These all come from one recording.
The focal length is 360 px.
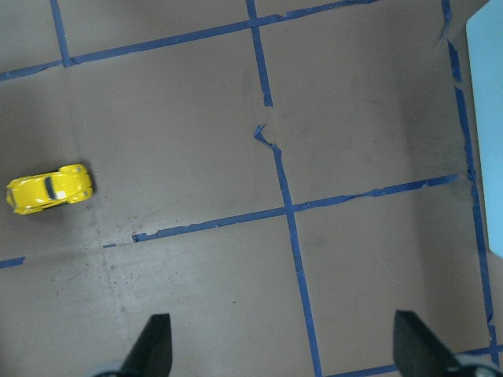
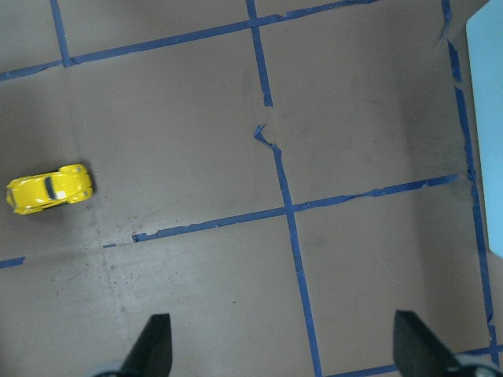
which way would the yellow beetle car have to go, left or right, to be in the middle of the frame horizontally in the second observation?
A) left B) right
B)
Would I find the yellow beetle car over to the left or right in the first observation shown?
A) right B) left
B)
